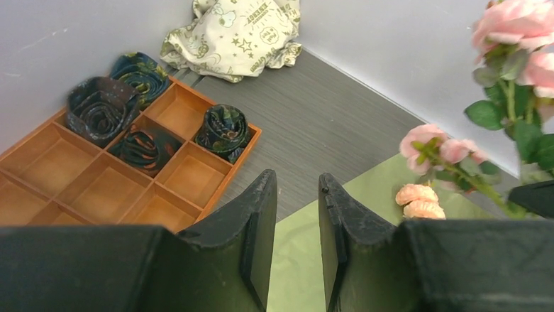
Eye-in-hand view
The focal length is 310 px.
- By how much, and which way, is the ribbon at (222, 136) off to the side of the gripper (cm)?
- 11.9 centimeters to the left
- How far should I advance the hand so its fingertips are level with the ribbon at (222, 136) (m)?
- 0.233 meters
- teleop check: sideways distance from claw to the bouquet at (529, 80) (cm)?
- 20.3 centimeters to the right
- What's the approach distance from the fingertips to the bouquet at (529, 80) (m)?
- 0.130 meters
